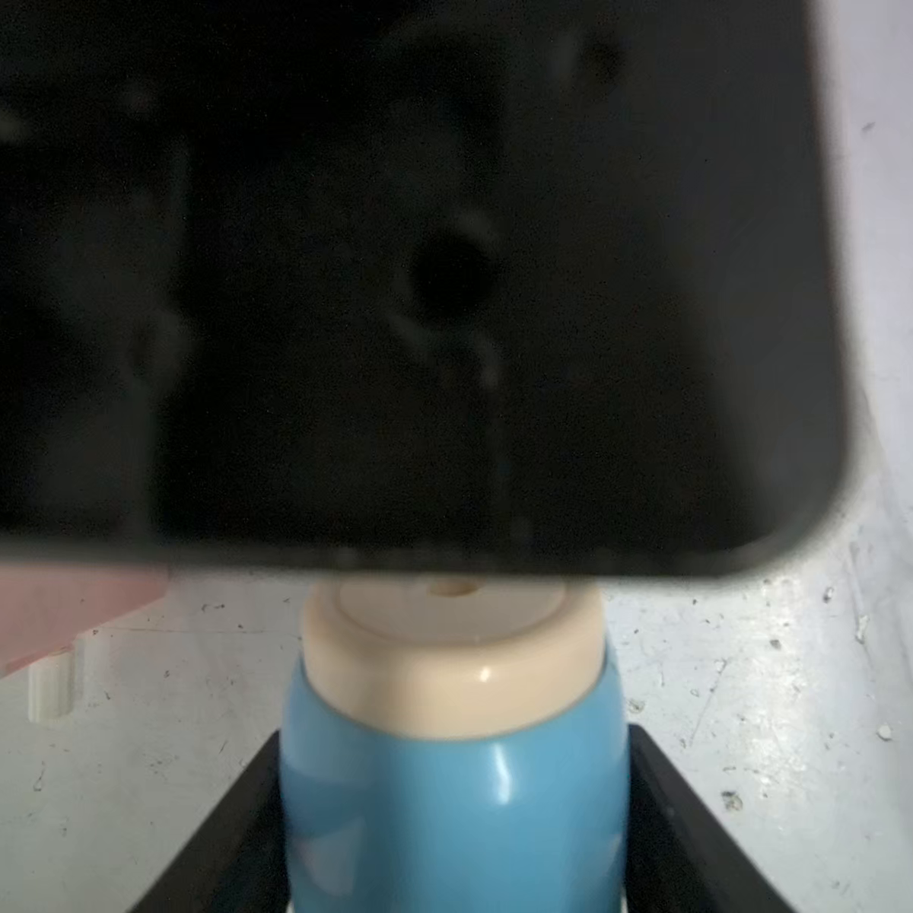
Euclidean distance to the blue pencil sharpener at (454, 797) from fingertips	0.036m
